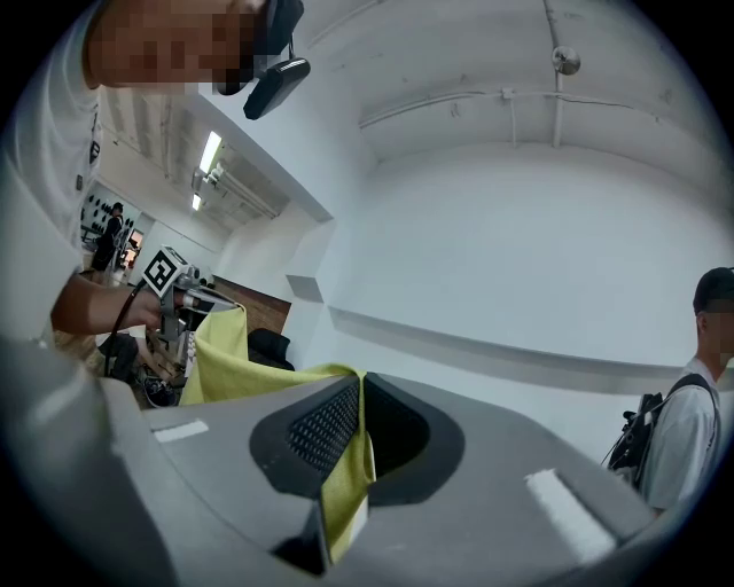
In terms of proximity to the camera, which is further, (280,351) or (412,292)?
(280,351)

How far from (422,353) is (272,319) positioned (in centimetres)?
168.8

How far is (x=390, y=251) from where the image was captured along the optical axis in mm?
1121

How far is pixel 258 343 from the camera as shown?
3.664ft

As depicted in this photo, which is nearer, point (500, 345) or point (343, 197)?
point (500, 345)

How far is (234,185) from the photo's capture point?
209.3 centimetres

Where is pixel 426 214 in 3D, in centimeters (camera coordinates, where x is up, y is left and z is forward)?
(50.2, -40.2, 108.7)

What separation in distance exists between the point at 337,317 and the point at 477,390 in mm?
1036

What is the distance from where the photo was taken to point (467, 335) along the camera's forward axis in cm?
71.0

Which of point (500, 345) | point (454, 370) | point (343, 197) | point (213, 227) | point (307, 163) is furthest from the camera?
point (213, 227)

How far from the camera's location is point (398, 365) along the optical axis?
38.19 inches

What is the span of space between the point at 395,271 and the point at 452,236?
402 millimetres

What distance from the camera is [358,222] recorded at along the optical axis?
4.627 feet

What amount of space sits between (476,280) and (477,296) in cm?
8.5

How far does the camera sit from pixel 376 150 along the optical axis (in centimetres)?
153.8

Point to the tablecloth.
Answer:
(343, 477)

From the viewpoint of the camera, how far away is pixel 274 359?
108.2 cm

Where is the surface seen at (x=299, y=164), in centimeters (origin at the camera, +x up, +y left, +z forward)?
(85.1, 45.8, 98.7)
